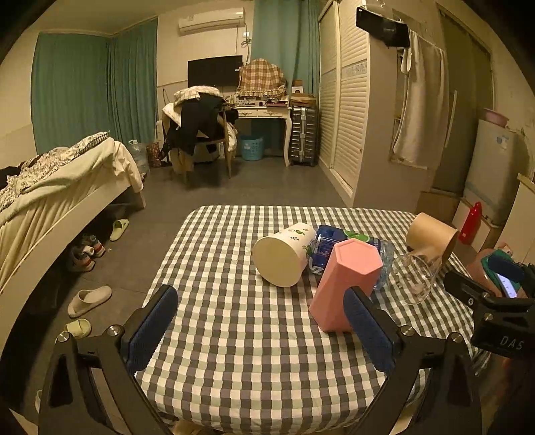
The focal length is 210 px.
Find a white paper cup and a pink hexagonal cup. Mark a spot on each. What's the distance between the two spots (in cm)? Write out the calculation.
White paper cup: at (279, 256), depth ≈ 24.4 cm
Pink hexagonal cup: at (353, 263), depth ≈ 16.9 cm
Offset in the image plane ≈ 6.0 cm
Depth offset = 24.4 - 16.9 = 7.5 cm
Straight-line distance = √(offset in the image plane² + depth offset²) = √(6.0² + 7.5²) = 9.6 cm
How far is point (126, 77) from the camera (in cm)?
209.3
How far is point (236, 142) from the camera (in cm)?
185.9
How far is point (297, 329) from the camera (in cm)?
21.1
